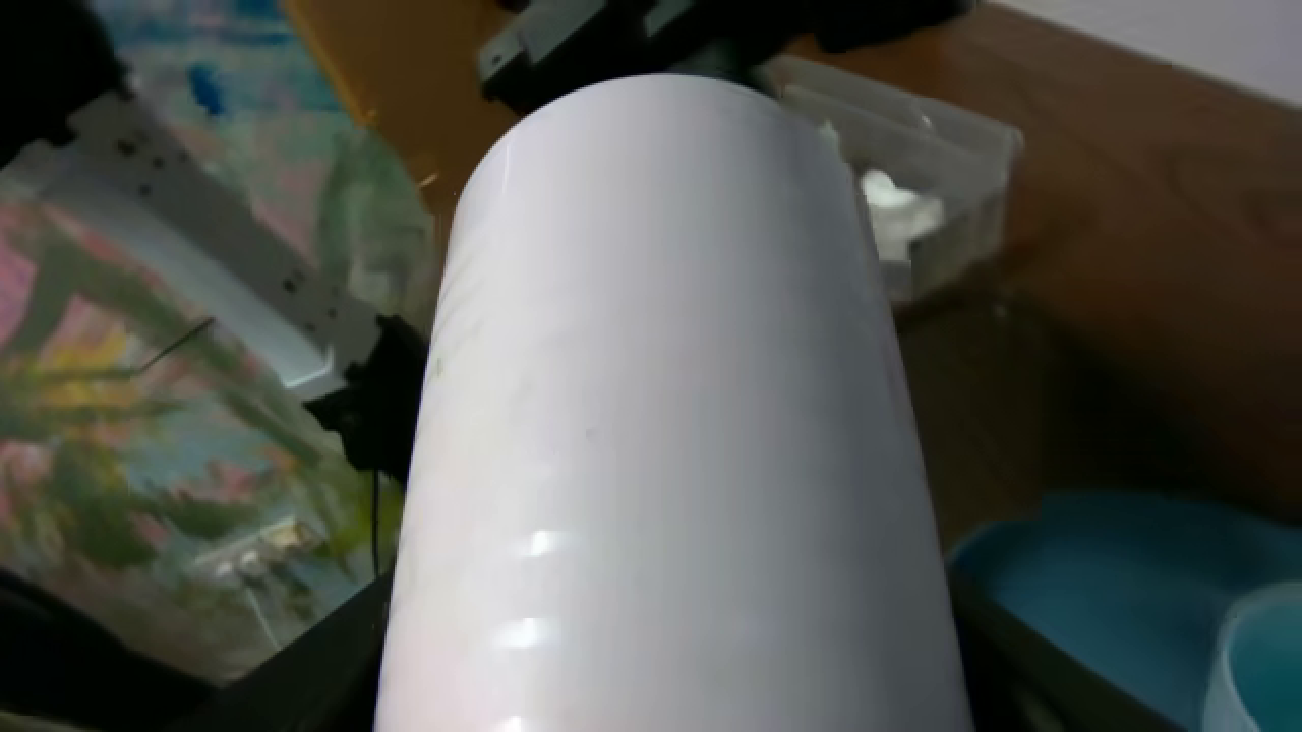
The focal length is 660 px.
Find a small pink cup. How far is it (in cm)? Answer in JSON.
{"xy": [672, 407], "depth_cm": 6.2}
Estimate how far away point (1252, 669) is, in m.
0.252
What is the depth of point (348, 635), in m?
0.068
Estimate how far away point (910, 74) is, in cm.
78.0
